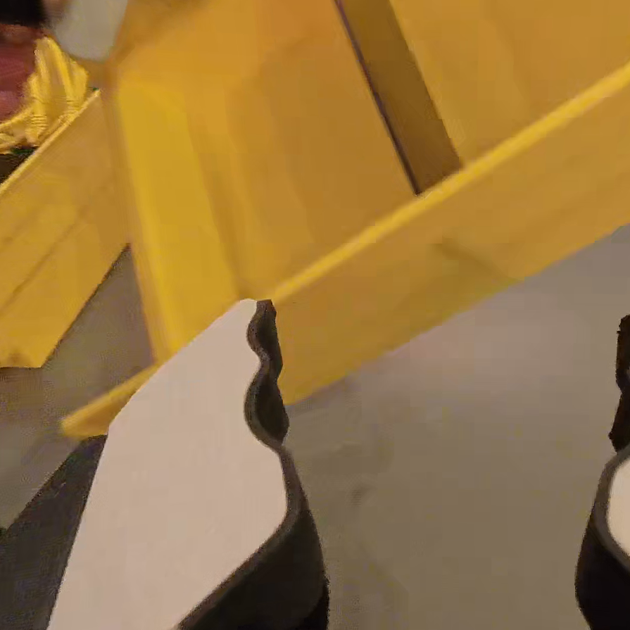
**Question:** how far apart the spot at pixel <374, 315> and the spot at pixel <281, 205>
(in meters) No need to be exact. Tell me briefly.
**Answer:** Estimated: 0.11 m.

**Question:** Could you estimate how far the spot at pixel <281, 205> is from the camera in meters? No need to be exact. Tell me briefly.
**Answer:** It's 0.28 m away.

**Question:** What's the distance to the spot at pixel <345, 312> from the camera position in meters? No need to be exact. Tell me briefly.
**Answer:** Looks like 0.18 m.

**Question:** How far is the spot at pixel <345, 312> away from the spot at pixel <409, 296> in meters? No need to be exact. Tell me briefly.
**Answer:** About 0.02 m apart.

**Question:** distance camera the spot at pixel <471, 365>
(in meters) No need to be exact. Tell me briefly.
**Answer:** Its depth is about 0.33 m.

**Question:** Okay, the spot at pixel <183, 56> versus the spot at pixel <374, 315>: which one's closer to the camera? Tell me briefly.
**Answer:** The spot at pixel <374, 315> is nearer the lens.

